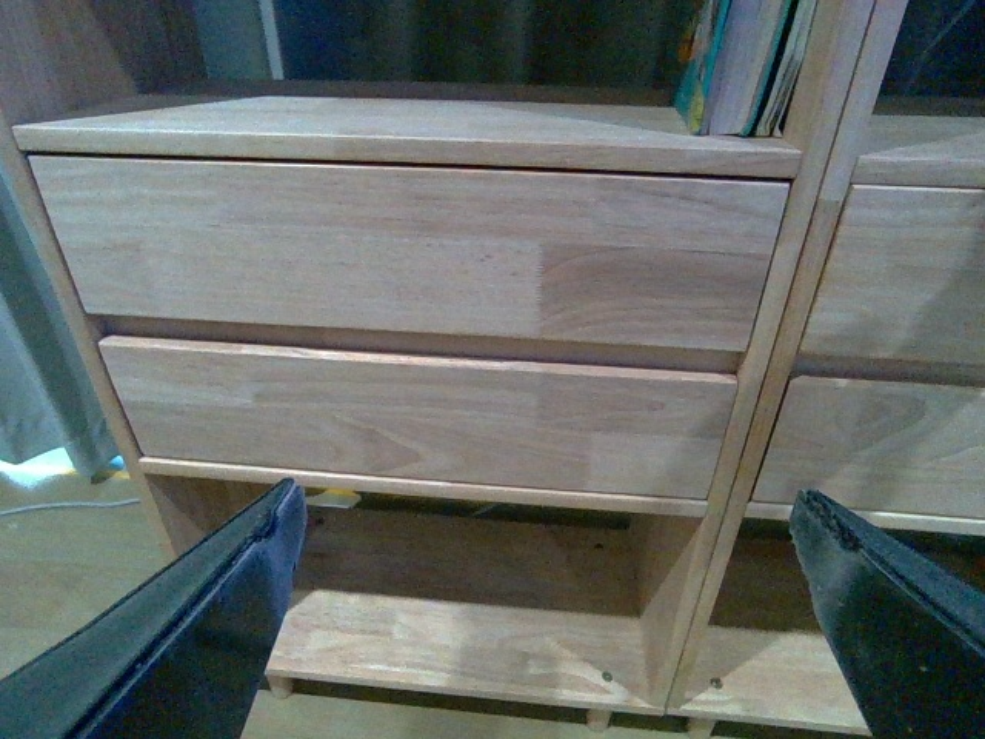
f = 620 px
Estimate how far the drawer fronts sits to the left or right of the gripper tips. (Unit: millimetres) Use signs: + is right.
-74
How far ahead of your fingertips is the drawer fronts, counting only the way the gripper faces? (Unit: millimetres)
363
